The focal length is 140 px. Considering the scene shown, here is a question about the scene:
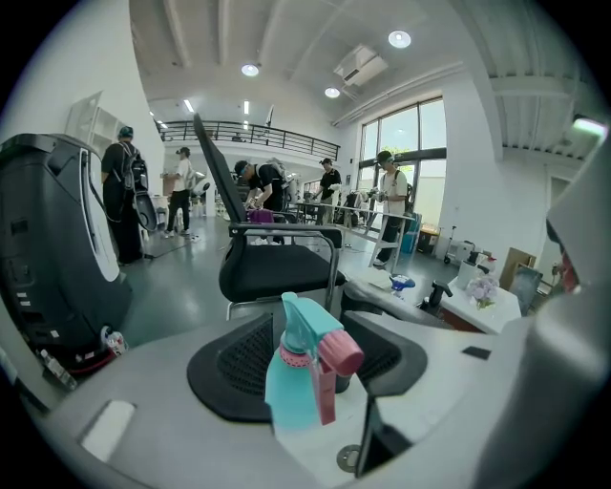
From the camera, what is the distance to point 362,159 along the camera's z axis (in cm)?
526.9

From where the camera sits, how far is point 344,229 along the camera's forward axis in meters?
2.01

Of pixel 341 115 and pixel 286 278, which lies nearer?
pixel 286 278

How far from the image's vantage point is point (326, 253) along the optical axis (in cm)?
221.7

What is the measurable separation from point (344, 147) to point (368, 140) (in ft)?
3.93

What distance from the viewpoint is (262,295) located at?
47.0 centimetres

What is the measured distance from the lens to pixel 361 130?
4.90m

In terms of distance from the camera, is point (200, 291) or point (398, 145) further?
point (398, 145)

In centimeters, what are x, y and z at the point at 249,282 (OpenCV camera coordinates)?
(-20.1, 13.5, 47.0)

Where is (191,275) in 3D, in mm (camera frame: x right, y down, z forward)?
(-1134, 315, 1167)

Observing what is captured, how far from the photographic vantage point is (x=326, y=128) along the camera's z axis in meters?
5.52

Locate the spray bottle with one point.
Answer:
(292,388)

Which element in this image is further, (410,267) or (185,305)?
(410,267)

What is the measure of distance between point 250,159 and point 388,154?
16.962 feet

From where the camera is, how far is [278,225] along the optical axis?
39.4cm

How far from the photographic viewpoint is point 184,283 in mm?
1030

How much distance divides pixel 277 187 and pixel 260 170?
31.2 cm

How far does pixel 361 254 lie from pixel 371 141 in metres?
5.10
